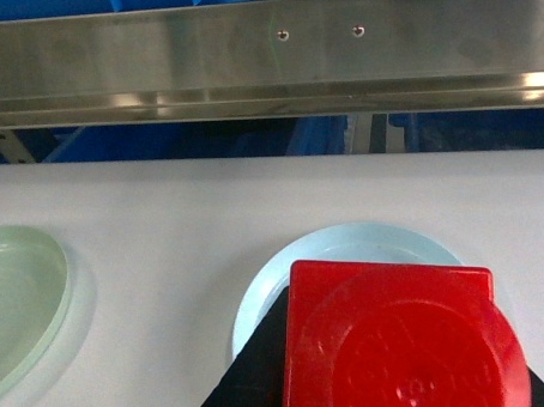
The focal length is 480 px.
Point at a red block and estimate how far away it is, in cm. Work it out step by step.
Pixel: (408, 375)
Endpoints: (285, 366), (527, 376)
Span in the image = √((527 − 285)² + (376 − 366)²) = 242 px
Physical span ≈ 3.1 cm
Depth = focal length × physical span / span in the image = 480 × 3.1 / 242 = 6.1 cm
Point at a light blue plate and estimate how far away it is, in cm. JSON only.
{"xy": [355, 241], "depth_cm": 40.3}
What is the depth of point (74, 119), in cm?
44.2
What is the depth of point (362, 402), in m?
0.06
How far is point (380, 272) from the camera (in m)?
0.07
